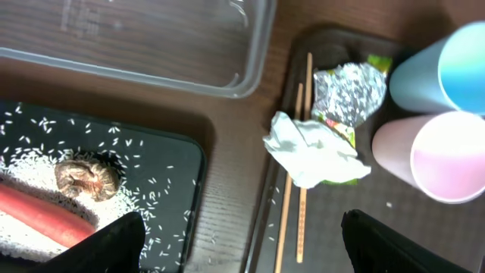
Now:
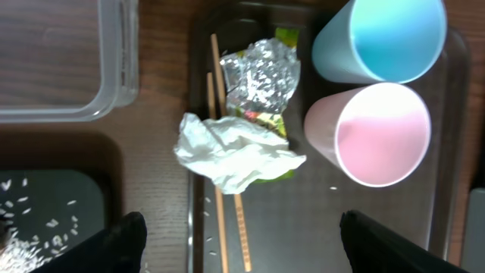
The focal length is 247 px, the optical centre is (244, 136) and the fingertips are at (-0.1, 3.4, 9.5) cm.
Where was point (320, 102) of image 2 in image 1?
[392, 123]
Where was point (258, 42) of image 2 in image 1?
[345, 65]
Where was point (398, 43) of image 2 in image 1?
[477, 82]
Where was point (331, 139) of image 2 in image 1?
[407, 153]
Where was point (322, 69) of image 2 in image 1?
[397, 96]
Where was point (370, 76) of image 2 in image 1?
[451, 105]
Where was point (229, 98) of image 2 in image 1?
[314, 107]
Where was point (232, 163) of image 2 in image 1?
[311, 160]
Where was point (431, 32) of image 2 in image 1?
out of view
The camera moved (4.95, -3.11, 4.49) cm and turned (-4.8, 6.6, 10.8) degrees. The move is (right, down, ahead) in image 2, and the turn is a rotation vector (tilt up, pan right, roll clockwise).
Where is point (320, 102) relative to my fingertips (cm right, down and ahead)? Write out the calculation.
In image 1: (392, 123)
Lens distortion: small
With the camera's turn undone = (392, 123) rotated by (4.8, -6.6, -10.8) degrees = (351, 80)
Parallax in x = 351 - 320 = 31 px
Pixels from centre = 351 - 244 = 107 px
Depth = (focal length * move right - pixels from centre * move ahead) / parallax = (247 * 4.95 - 107 * 4.49) / 31 = (1222.65 - 480.43) / 31 = 742.22 / 31 = 23.9 cm
Right of the camera = (x - centre x) * depth / focal length = (320 - 244) * 23.9 / 247 = 7.4 cm
Down from the camera = (y - centre y) * depth / focal length = (102 - 136) * 23.9 / 247 = -3.3 cm
Offset = (right, down, depth) - fingertips = (7.4, -3.3, 23.9) - (-0.1, 3.4, 9.5) = (7.5, -6.7, 14.4) cm
Between the fingers? no
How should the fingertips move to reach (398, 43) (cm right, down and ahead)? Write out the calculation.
In image 1: (477, 82)
Lens distortion: small
With the camera's turn undone = (477, 82) rotated by (4.8, -6.6, -10.8) degrees = (419, 28)
Parallax in x = 419 - 398 = 21 px
Pixels from centre = 419 - 244 = 175 px
Depth = (focal length * move right - pixels from centre * move ahead) / parallax = (247 * 4.95 - 175 * 4.49) / 21 = (1222.65 - 785.75) / 21 = 436.9 / 21 = 20.8 cm
Right of the camera ~ 13.2 cm
Down from the camera ~ -7.9 cm
Offset = (right, down, depth) - fingertips = (13.2, -7.9, 20.8) - (-0.1, 3.4, 9.5) = (13.3, -11.3, 11.3) cm
Between the fingers? no
